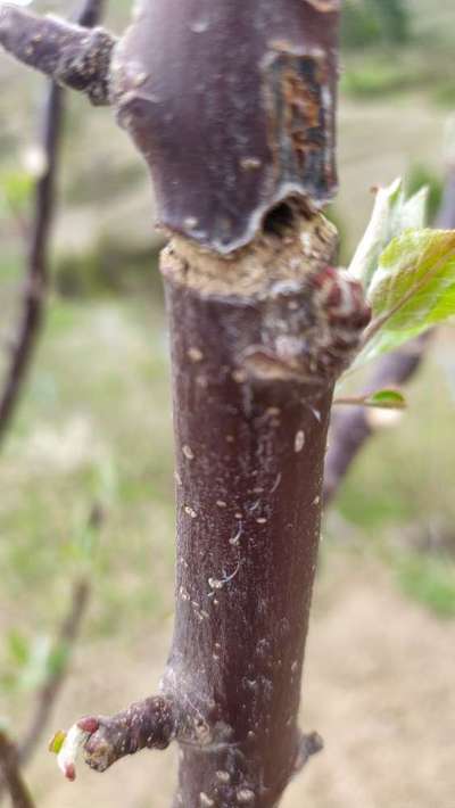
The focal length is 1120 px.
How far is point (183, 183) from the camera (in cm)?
15.9
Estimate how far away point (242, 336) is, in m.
0.16
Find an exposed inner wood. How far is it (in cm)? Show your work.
Position in the image: (261, 260)
Edges: (167, 275), (336, 232)
Size in the image = √((336 - 167)² + (275 - 232)²) = 174 px
Physical size ≈ 2.6 cm
Distance = focal length · physical size / size in the image = 1120 · 2.6 / 174 = 16.7 cm
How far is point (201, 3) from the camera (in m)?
0.15
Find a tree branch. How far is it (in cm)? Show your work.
Position in the image: (129, 732)
Edges: (84, 750), (173, 714)
Size in the image = √((173 - 84)² + (750 - 714)²) = 96 px
Physical size ≈ 1.6 cm
Distance = focal length · physical size / size in the image = 1120 · 1.6 / 96 = 18.7 cm
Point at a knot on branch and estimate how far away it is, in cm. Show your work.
Position in the image: (311, 328)
Edges: (259, 378), (356, 282)
Size in the image = √((356 - 259)² + (378 - 282)²) = 136 px
Physical size ≈ 1.9 cm
Distance = focal length · physical size / size in the image = 1120 · 1.9 / 136 = 15.6 cm
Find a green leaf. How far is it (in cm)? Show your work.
Position in the image: (387, 228)
Edges: (354, 277), (422, 188)
Size in the image = √((422 - 354)² + (277 - 188)²) = 112 px
Physical size ≈ 2.2 cm
Distance = focal length · physical size / size in the image = 1120 · 2.2 / 112 = 22.0 cm
